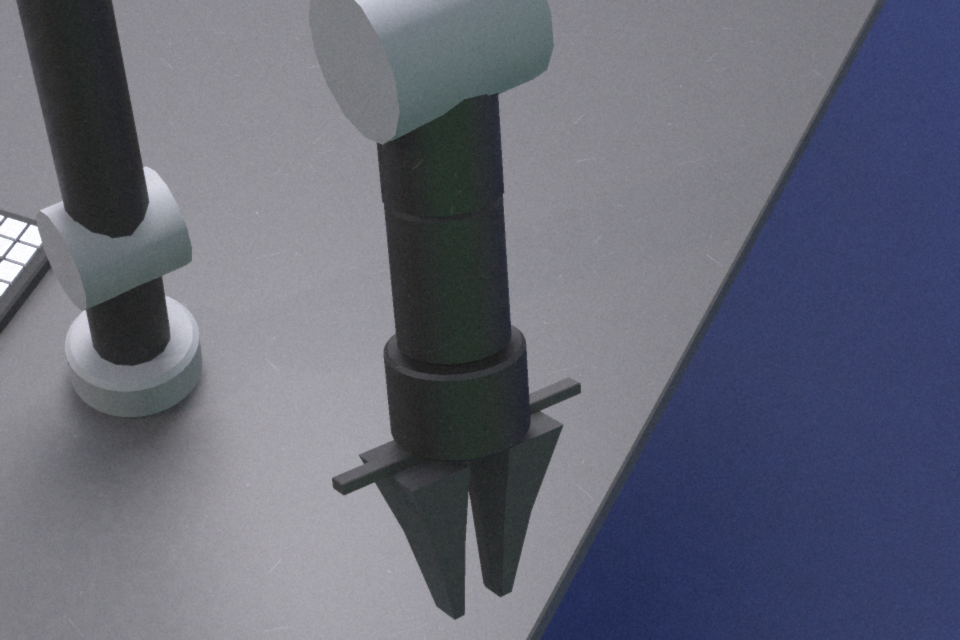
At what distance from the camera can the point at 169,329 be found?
1.207 meters

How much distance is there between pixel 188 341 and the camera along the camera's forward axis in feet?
3.965

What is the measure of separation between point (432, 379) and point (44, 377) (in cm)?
54.1

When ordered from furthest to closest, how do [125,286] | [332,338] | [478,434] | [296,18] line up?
[296,18]
[332,338]
[125,286]
[478,434]

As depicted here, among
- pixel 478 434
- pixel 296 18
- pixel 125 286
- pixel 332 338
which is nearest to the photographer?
pixel 478 434

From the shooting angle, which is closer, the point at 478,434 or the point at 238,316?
the point at 478,434

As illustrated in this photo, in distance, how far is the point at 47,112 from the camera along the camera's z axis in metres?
1.046

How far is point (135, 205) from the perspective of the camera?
43.34 inches

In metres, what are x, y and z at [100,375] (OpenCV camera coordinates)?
(-0.250, 0.037, 1.187)

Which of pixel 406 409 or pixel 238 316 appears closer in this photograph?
pixel 406 409

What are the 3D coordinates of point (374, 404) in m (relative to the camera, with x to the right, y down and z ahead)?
(-0.072, 0.057, 1.222)

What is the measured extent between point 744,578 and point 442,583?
136.2 cm

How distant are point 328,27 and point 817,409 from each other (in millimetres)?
1677

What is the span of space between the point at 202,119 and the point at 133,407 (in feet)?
0.989

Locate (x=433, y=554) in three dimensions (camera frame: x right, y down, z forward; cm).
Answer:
(-2.1, 10.6, 81.1)

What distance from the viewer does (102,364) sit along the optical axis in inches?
46.97

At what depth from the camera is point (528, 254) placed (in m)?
1.320

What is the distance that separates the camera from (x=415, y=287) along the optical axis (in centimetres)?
75.5

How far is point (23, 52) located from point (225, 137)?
0.196 meters

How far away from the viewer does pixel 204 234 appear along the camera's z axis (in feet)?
4.344

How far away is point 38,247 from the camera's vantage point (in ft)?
4.231

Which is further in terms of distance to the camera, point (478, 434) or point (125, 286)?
point (125, 286)

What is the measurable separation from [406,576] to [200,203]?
0.366 metres
